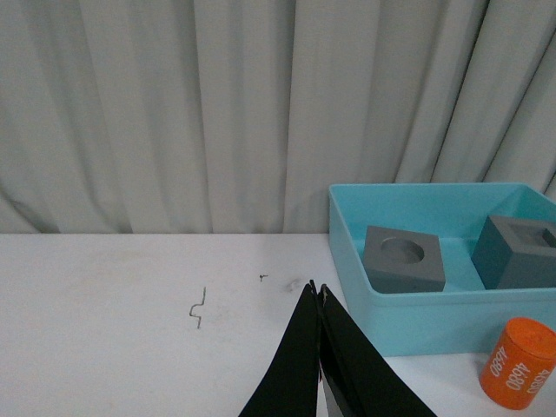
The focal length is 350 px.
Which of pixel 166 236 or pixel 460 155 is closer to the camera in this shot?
pixel 460 155

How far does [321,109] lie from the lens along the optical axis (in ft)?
1.483

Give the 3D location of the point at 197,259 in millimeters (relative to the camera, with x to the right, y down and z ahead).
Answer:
(-122, 69, 528)

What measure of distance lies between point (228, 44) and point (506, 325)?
1.373ft

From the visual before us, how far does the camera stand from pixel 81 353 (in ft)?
1.268

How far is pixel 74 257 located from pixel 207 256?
204 millimetres

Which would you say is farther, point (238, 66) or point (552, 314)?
point (238, 66)

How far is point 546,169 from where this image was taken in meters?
0.535

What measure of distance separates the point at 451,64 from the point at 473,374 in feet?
1.205

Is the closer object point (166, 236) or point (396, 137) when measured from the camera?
point (396, 137)

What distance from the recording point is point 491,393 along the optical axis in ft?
1.118

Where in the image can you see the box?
(408, 322)

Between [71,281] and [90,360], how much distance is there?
0.489 ft

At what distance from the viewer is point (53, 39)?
16.05 inches

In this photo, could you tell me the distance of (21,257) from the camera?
0.527 m

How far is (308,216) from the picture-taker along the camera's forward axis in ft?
1.864

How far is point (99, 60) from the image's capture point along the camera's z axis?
0.411m

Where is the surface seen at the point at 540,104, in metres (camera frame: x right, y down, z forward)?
(0.358, -0.148, 0.467)
